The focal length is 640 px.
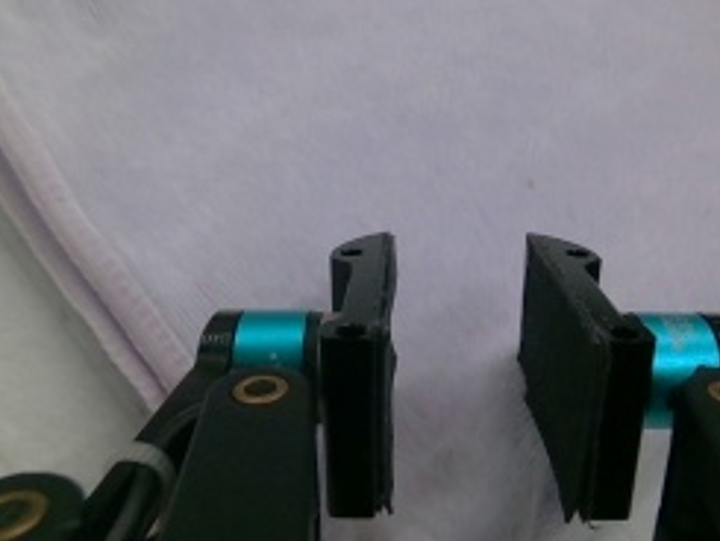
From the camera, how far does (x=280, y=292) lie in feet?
0.371

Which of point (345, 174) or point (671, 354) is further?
point (345, 174)

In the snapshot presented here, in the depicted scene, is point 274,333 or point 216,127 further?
point 216,127

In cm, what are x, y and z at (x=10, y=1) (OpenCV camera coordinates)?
(-7.5, -5.8, 14.0)

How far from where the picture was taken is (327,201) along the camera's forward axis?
136mm

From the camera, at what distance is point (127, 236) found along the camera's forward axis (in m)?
0.111

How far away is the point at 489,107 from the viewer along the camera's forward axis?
0.170 m

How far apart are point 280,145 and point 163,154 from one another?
0.026m

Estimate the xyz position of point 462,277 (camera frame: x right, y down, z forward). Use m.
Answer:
(0.021, 0.001, 0.128)

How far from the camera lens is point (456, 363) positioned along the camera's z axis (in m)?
0.110

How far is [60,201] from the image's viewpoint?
0.115 m

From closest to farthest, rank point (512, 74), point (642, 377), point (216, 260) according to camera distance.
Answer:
point (642, 377)
point (216, 260)
point (512, 74)

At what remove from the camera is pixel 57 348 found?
12.4cm

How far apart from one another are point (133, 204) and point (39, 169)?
23 millimetres

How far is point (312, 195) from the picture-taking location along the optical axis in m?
0.137

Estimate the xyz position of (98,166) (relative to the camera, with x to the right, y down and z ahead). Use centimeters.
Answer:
(-4.9, -2.0, 12.2)

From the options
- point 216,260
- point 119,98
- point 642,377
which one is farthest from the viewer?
point 119,98

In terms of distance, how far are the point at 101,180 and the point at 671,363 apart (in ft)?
0.328

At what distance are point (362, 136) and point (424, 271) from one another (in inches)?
1.79

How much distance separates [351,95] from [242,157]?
40 millimetres

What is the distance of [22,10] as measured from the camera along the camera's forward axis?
140mm

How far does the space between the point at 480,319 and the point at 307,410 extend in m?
0.060

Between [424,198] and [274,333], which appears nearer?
[274,333]
